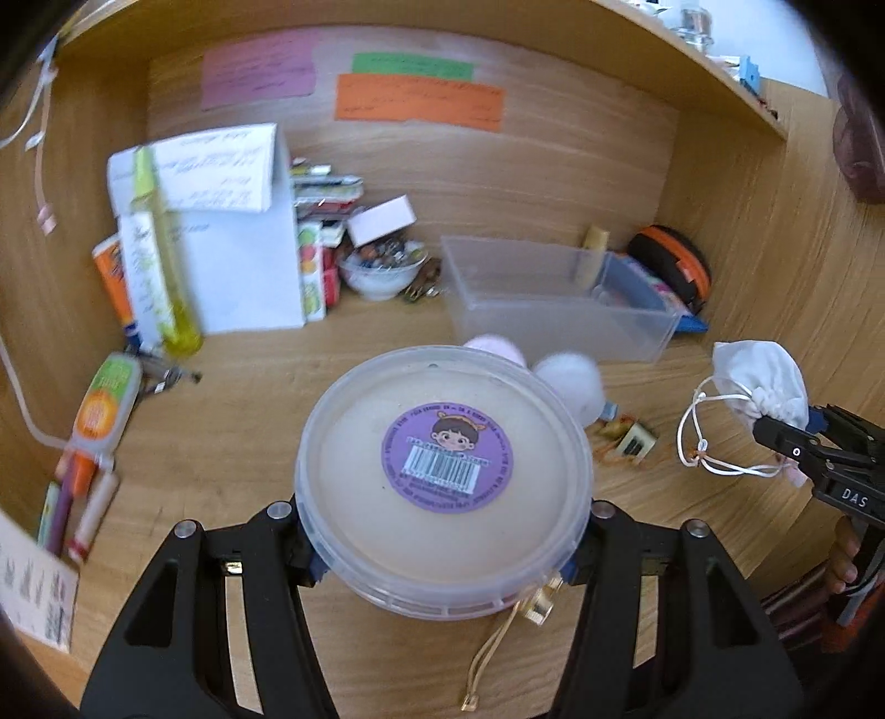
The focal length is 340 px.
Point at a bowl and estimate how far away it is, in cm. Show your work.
Position in the image: (376, 283)
Edges: (345, 281), (416, 275)
Span in pixels = √((416 − 345)² + (281 − 275)²) = 71 px
Physical span ≈ 8.1 cm
Distance from the camera = focal length × physical span / span in pixels = 340 × 8.1 / 71 = 38.8 cm
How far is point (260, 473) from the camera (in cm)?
20.7
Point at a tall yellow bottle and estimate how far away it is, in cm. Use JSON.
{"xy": [176, 321], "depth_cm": 26.1}
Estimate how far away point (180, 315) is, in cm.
26.4
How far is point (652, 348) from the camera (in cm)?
34.6
